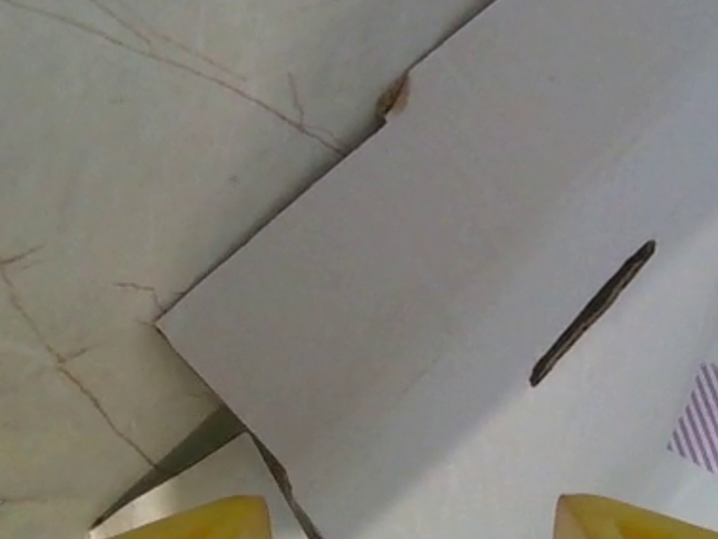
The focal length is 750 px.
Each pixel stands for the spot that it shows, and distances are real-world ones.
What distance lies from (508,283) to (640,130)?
0.038 metres

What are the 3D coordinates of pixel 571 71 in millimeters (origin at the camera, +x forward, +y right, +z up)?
(120, 35, 32)

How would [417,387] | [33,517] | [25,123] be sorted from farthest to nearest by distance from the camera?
[417,387] → [33,517] → [25,123]

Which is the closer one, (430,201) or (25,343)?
(25,343)

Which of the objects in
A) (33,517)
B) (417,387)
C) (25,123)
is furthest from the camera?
(417,387)

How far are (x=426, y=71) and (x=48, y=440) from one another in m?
0.071

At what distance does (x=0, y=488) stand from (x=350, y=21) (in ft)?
0.221

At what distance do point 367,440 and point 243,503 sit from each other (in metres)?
0.023

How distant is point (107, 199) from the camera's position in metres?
0.078

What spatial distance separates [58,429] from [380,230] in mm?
48

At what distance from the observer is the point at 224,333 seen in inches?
3.75

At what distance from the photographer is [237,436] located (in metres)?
0.111

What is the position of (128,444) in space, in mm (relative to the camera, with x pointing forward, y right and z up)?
(96, -28, -22)

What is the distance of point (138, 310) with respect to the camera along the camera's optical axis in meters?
0.087

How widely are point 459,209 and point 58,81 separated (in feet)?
0.198

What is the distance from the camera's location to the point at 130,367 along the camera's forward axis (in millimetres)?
90

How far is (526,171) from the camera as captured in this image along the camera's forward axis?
11.6 centimetres

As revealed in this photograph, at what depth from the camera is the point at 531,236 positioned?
116 mm

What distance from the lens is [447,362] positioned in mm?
111

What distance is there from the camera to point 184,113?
0.081m

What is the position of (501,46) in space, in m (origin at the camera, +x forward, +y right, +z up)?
(0.116, 0.022, 0.035)

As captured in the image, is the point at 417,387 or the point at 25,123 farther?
the point at 417,387

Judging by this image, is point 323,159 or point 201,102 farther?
point 323,159
